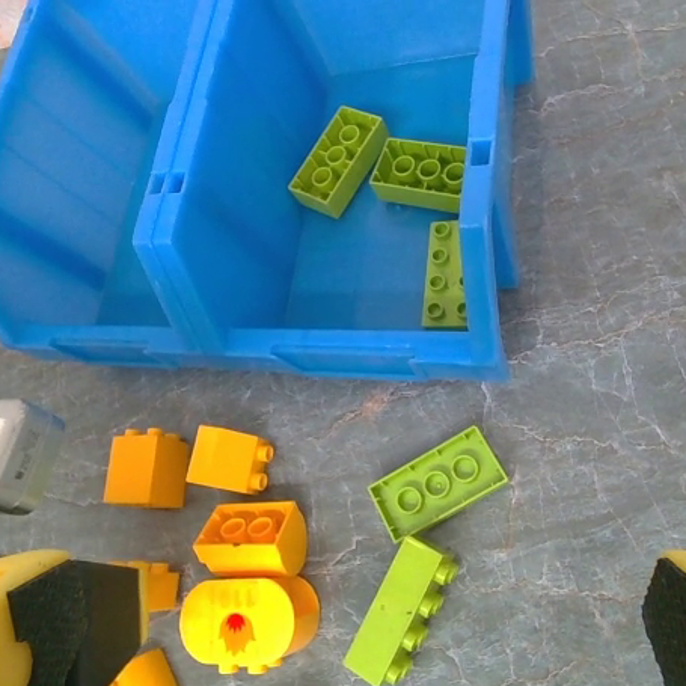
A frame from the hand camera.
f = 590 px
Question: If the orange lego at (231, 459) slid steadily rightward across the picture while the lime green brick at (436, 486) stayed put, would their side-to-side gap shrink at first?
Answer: yes

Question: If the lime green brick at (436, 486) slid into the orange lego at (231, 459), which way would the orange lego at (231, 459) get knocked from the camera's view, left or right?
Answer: left

